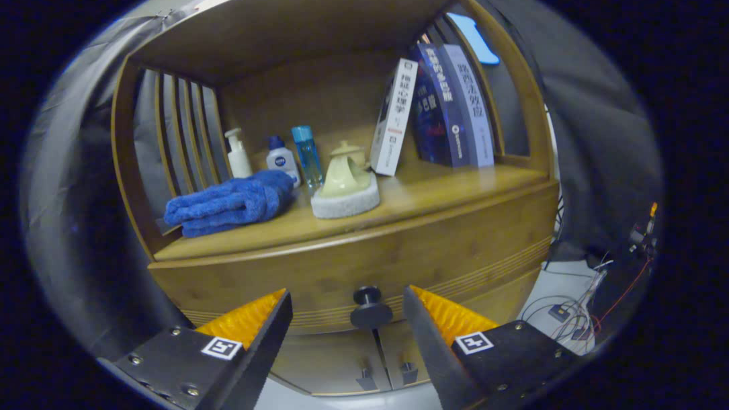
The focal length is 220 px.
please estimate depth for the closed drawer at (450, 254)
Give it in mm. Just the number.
204
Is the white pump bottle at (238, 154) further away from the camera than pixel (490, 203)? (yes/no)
yes
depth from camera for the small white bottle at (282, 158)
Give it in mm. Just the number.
438
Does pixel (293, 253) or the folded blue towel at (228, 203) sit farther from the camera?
folded blue towel at (228, 203)
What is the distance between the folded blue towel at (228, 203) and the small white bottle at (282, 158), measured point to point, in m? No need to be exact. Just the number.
0.24
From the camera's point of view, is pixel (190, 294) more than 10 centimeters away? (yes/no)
yes
